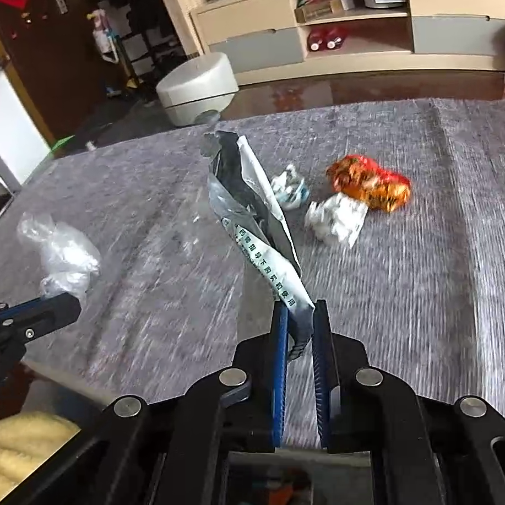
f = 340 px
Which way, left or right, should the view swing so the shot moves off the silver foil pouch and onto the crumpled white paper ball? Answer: right
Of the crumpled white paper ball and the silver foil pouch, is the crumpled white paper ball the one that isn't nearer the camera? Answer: yes
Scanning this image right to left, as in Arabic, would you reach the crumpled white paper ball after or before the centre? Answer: before
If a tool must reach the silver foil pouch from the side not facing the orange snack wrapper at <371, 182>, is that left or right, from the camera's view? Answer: left
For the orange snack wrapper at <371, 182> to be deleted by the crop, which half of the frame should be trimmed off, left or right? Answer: right
